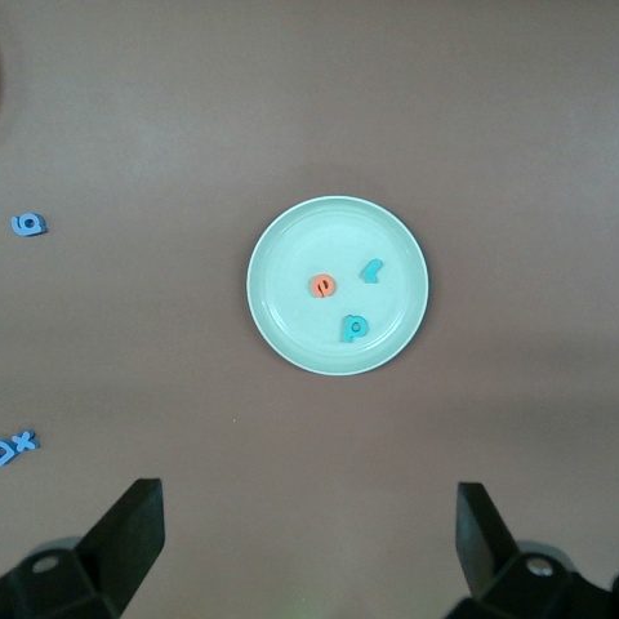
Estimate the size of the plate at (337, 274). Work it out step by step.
Actual size: about 19.8 cm
Edges: (246, 285), (427, 285)
Size in pixels = 427 - 246 = 181 px
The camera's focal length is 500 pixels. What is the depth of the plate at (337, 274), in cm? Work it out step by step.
Distance = focal length * actual size / size in pixels = 500 * 19.8 / 181 = 54.7 cm
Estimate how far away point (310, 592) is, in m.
0.646
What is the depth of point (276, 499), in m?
0.624
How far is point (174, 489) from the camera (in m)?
0.627
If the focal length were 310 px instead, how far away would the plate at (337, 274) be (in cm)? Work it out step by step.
Distance = focal length * actual size / size in pixels = 310 * 19.8 / 181 = 33.9 cm
